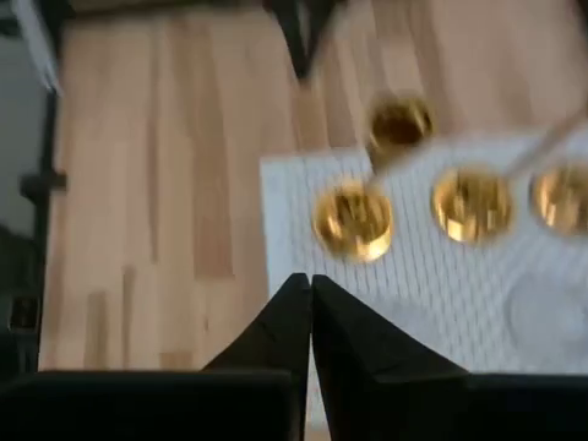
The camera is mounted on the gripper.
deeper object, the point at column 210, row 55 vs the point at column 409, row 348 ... The point at column 210, row 55
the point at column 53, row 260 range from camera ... 47cm
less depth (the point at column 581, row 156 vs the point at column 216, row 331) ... The point at column 581, row 156
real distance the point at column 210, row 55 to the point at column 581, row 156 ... 44cm
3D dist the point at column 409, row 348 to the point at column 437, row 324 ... 26cm
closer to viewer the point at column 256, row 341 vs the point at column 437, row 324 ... The point at column 256, row 341
